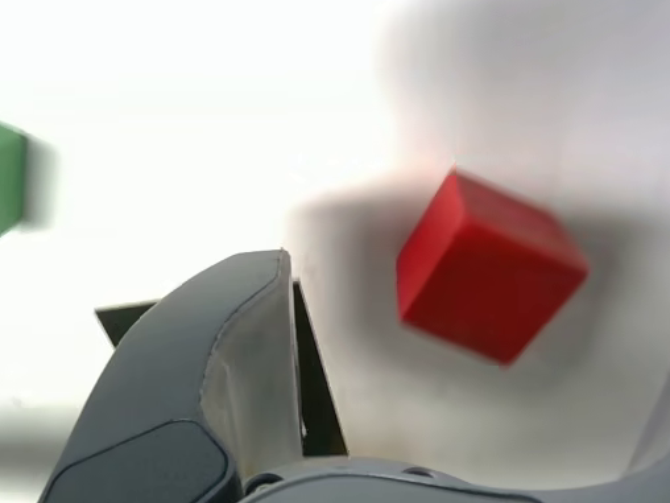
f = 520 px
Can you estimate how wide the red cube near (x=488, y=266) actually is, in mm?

53 millimetres.

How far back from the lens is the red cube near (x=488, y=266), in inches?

5.8 inches.

